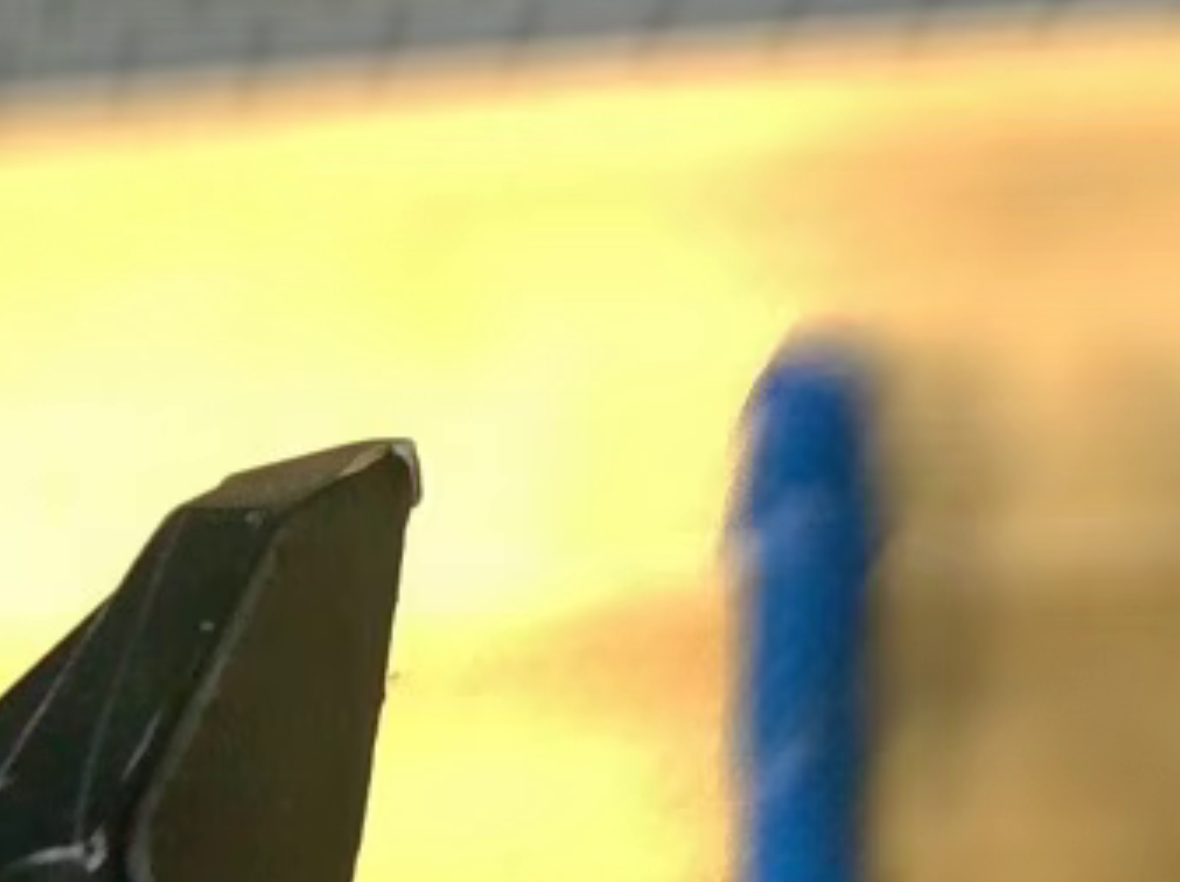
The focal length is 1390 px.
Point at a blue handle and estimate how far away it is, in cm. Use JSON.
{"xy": [803, 701], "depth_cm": 18.4}
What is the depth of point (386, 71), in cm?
26.1
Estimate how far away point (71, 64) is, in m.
0.259
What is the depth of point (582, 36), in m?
0.254
